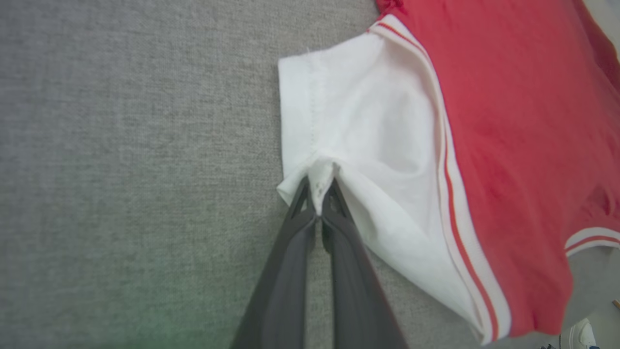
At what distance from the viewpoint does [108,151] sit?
3.20 inches

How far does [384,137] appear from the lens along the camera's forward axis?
0.115 metres

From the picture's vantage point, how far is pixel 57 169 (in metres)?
0.076

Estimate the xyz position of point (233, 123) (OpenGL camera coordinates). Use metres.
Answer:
(-0.030, 0.017, -0.095)

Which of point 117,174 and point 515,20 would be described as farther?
point 515,20

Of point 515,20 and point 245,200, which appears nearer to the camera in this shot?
point 245,200

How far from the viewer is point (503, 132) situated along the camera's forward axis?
0.145 meters

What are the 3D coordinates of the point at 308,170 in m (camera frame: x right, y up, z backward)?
(0.000, -0.002, -0.099)

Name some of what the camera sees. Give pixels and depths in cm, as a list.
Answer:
- garment (509, 121): 14.8 cm

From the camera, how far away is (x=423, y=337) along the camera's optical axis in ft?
0.395

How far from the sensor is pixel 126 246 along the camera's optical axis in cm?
8.1

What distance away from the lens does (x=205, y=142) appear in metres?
0.092

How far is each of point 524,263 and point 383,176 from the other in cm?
10.2

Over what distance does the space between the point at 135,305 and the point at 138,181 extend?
44 millimetres

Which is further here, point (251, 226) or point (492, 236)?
point (492, 236)

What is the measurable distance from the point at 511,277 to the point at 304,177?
0.131 metres

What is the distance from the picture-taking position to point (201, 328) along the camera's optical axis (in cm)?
8.7

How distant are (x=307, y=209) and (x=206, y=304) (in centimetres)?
5.4
